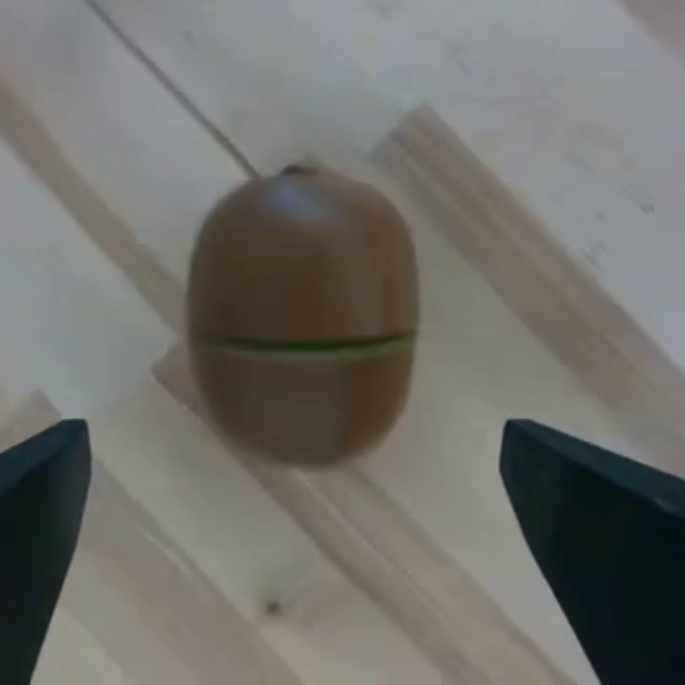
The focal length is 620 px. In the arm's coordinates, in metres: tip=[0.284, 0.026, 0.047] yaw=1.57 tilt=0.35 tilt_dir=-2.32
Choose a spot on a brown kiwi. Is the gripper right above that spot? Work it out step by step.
Brown kiwi: at (299, 313)
Where the gripper would land: (329, 419)
Offset right in the image ≈ -0.005 m
Offset up in the image ≈ 0.022 m
Image right, in the arm's axes = (cos(yaw), sin(yaw)) = (cos(1.57), sin(1.57)) = (0.001, 1.000)
Image up, in the arm's axes = (-sin(yaw), cos(yaw)) = (-1.000, 0.001)
Move = offset right × image right + offset up × image up = -0.005 × (0.001, 1.000) + 0.022 × (-1.000, 0.001) = (-0.022, -0.005) m
Goal = tip + move = (0.284, 0.026) + (-0.022, -0.005) = (0.262, 0.021) m
Distance to move = √((-0.022)² + (-0.005)²) = 0.023 m
Lined up (within 0.02 m)? 0.023 ≥ 0.02, so no
